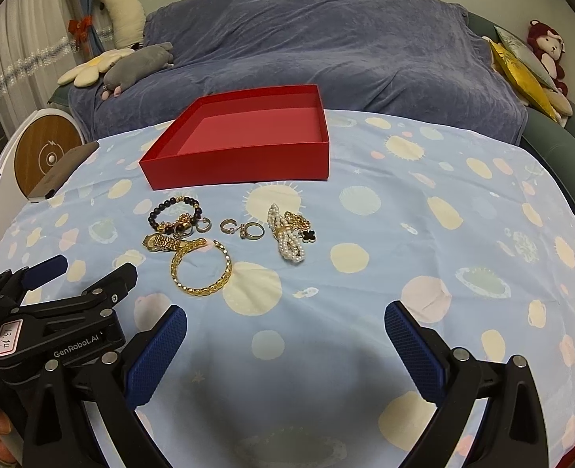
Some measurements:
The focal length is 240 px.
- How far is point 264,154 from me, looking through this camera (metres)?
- 0.256 m.
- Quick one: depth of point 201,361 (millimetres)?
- 157 mm.
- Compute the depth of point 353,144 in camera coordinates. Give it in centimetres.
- 33.2 cm.
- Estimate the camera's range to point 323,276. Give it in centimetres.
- 20.0 cm.
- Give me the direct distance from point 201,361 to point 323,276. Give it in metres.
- 0.120 m.
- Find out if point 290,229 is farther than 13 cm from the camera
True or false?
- True.
